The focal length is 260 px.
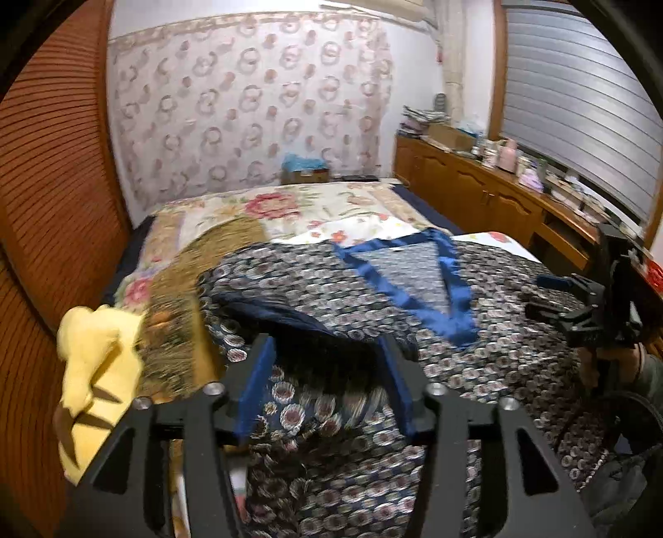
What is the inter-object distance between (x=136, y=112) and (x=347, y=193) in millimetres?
1655

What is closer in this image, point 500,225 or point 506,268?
point 506,268

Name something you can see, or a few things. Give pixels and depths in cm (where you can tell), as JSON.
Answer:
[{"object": "yellow plush toy", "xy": [91, 364]}, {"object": "wooden counter", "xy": [518, 207], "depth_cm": 105.8}]

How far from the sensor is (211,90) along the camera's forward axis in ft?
4.253

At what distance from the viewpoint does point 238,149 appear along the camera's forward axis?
1.656 meters

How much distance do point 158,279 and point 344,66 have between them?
2.010 m

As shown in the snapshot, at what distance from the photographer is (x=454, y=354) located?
0.245m

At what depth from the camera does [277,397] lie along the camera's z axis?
0.162 metres

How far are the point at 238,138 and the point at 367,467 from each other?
1979 mm

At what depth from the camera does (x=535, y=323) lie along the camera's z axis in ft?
0.874

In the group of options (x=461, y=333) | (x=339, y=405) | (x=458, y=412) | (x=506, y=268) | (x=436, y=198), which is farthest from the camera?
(x=436, y=198)

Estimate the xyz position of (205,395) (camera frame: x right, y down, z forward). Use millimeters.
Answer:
(-37, 37, 68)

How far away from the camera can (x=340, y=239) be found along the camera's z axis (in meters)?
0.824

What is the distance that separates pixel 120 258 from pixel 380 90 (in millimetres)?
2085

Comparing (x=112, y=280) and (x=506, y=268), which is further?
(x=112, y=280)

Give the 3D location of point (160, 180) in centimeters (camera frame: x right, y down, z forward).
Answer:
(-126.0, -75.2, 157.1)

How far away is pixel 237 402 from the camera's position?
0.069 metres

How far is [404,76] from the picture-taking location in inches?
62.42
